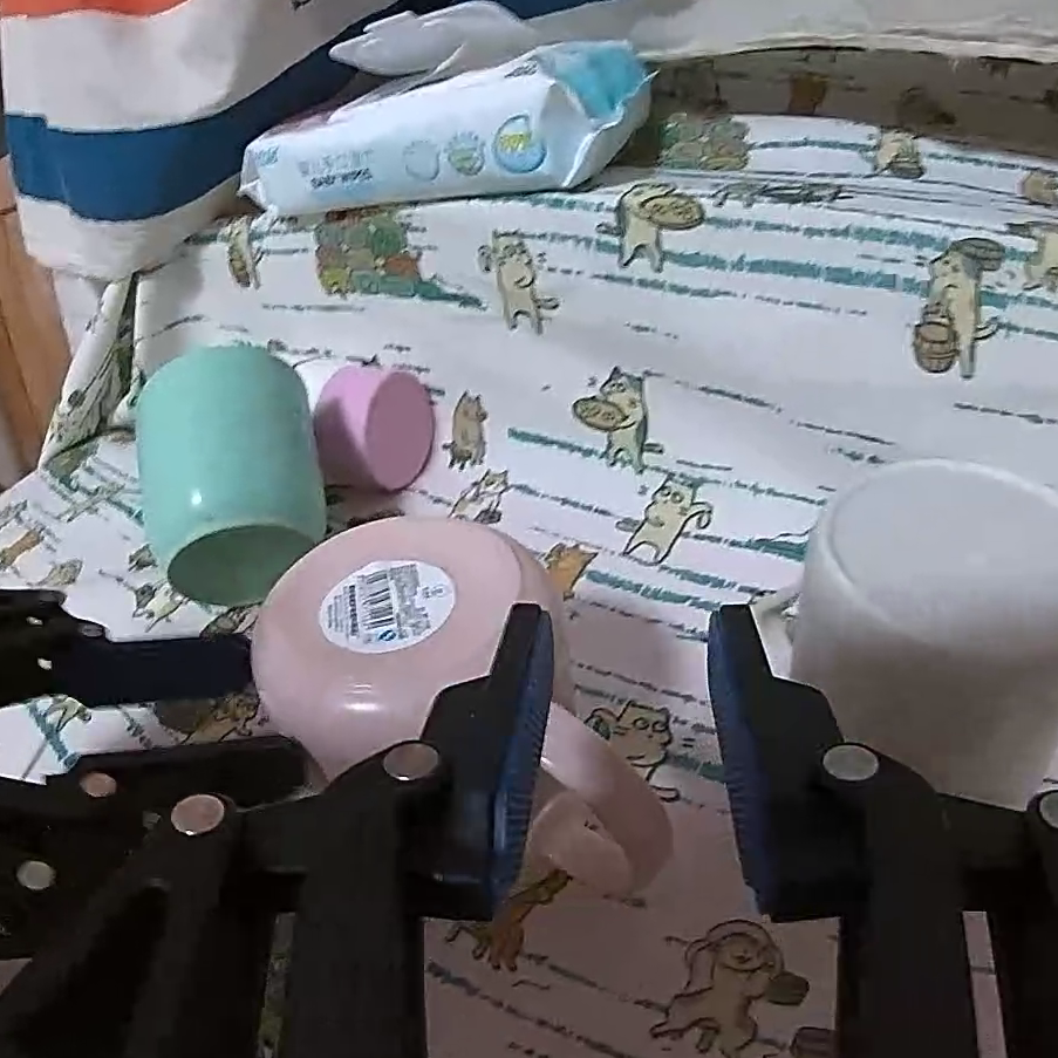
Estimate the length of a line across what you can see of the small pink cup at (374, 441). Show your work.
True size ≈ 6.7 cm
Endpoints: (374, 367), (374, 495)
Apparent size = 495 − 367 = 128 px
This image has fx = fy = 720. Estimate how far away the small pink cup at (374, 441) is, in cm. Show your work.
Distance = focal length × true size / apparent size = 720 × 6.7 / 128 = 37.7 cm
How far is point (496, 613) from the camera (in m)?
0.163
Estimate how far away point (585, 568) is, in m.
0.320
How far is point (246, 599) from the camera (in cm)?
29.2
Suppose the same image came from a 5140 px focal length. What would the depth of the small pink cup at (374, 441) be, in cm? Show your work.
Distance = focal length × true size / apparent size = 5140 × 6.7 / 128 = 269.0 cm
